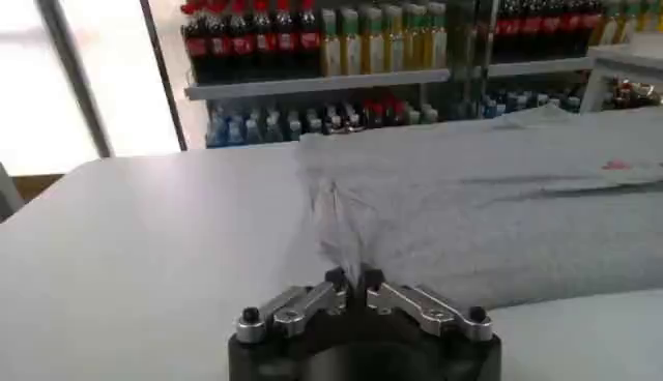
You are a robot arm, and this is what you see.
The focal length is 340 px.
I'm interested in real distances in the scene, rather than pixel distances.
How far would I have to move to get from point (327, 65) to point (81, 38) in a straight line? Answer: Best guess: 1.25 m.
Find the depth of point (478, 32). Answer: I'd estimate 1.03 m.
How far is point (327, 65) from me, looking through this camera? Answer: That's 1.11 m.
